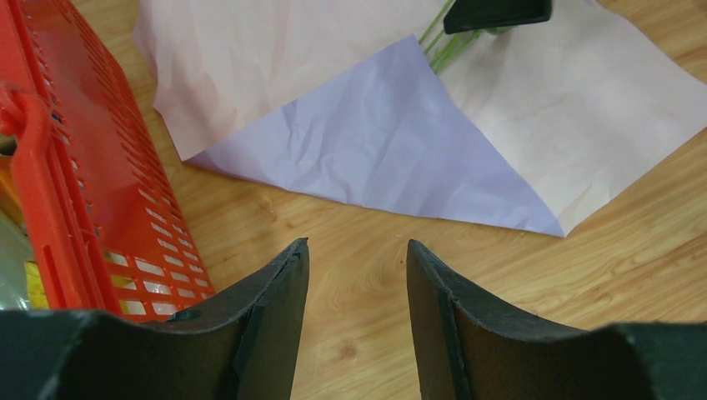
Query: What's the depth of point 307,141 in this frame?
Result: 0.392 meters
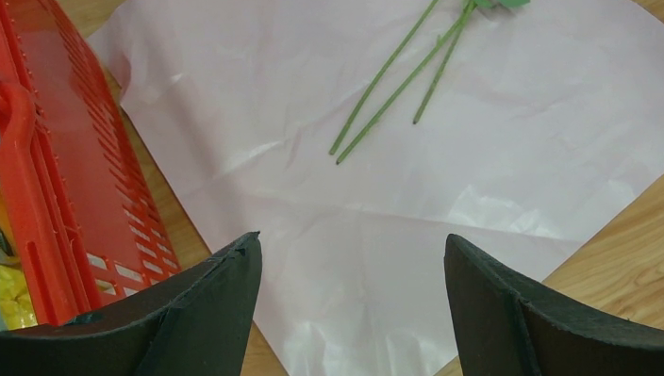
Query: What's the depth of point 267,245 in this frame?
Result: 0.393 meters
